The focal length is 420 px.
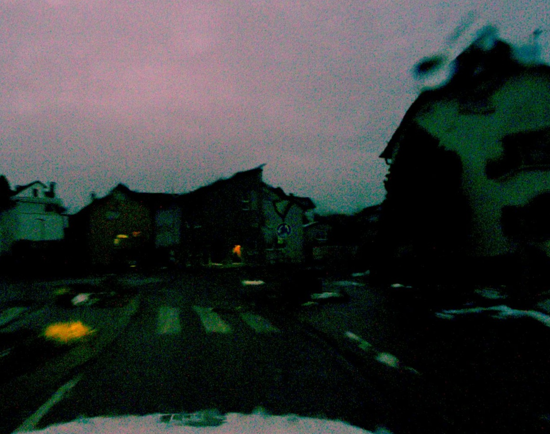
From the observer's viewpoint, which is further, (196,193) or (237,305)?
(196,193)

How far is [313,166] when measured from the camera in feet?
52.6

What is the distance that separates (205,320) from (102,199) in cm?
5101

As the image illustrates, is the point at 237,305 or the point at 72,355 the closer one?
the point at 72,355

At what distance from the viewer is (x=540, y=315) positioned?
30.8ft

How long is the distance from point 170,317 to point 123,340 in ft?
8.94

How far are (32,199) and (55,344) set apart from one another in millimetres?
38527

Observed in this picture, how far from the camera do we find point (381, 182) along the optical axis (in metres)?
19.9

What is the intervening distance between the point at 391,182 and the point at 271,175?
6.32 m

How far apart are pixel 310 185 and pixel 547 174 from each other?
9.23 metres

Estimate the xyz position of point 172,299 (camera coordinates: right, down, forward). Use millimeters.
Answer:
(-3560, 2794, 14135)

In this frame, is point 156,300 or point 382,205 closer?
point 156,300

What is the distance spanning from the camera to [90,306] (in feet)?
36.3

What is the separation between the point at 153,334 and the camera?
24.6ft

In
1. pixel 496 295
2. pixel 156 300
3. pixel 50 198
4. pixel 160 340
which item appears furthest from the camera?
pixel 50 198

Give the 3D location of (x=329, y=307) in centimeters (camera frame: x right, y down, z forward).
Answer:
(131, 234, 1132)

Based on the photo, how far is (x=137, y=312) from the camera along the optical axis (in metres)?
10.3

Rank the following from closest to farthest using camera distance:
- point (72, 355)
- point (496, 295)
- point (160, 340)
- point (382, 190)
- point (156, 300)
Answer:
point (72, 355), point (160, 340), point (496, 295), point (156, 300), point (382, 190)

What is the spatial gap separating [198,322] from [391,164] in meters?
13.4

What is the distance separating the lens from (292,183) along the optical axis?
1612 cm

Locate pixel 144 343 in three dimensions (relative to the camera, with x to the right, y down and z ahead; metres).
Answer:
(-2.23, 2.13, 6.83)

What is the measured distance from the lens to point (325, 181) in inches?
625

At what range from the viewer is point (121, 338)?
22.9 feet
